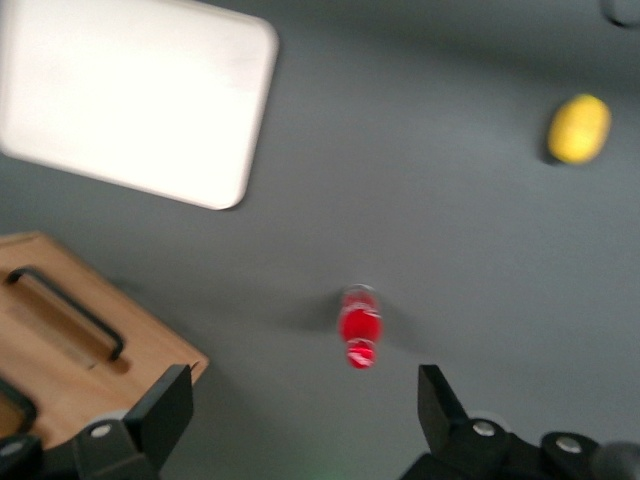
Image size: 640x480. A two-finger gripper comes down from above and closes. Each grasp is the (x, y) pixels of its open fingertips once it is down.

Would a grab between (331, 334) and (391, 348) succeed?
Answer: Yes

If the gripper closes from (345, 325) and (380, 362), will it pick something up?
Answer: Yes

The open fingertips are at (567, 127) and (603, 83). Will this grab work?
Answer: No

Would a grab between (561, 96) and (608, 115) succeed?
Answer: Yes

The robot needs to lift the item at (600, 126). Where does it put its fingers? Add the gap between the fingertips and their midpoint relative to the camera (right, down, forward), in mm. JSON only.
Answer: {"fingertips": [[545, 117], [602, 145]], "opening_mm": 89, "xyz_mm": [344, -150, 525]}

